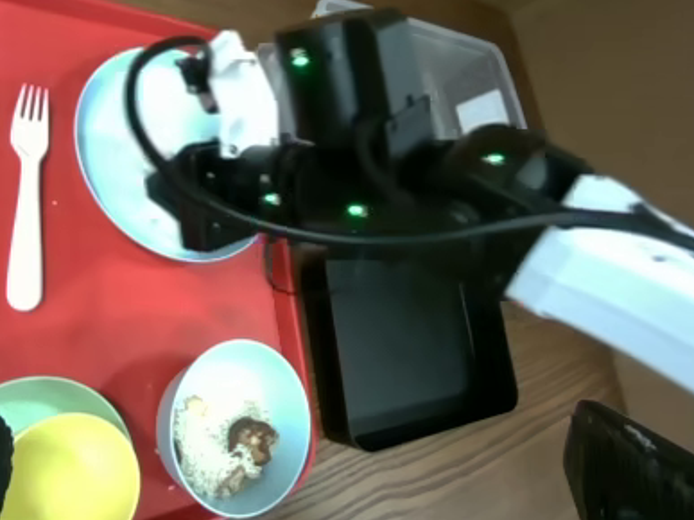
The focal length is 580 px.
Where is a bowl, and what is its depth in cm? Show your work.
Position in the image: (241, 364)
Endpoints: (182, 372), (294, 484)
Size in the image = √((294 − 182)² + (484 − 372)²) = 158 px
Real size ≈ 11.9 cm
Distance from the camera = focal length × real size / size in the image = 580 × 11.9 / 158 = 43.7 cm
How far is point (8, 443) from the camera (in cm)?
9.7
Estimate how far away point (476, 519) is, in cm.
60.5
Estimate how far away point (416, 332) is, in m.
0.622
